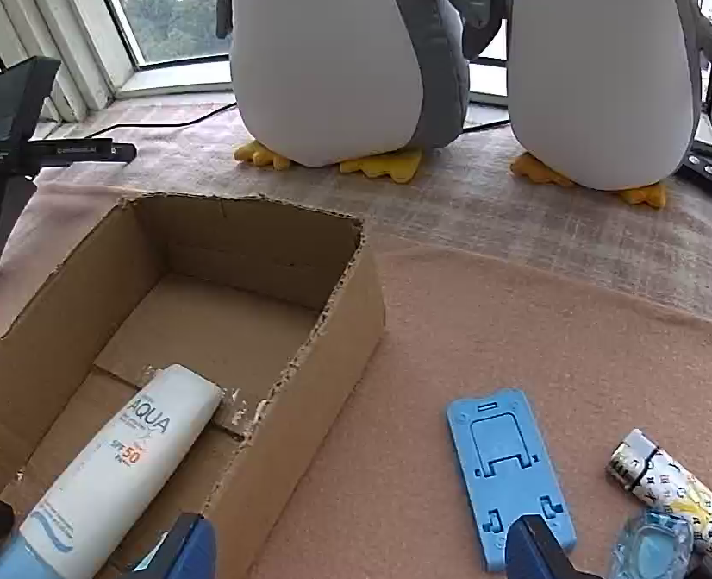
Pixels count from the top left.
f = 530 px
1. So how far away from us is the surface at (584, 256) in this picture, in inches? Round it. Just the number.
11
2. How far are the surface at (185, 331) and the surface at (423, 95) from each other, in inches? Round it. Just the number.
8
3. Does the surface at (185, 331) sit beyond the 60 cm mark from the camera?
no
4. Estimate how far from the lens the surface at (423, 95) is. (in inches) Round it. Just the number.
13
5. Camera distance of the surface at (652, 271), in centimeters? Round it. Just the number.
27
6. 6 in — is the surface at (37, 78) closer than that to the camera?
no
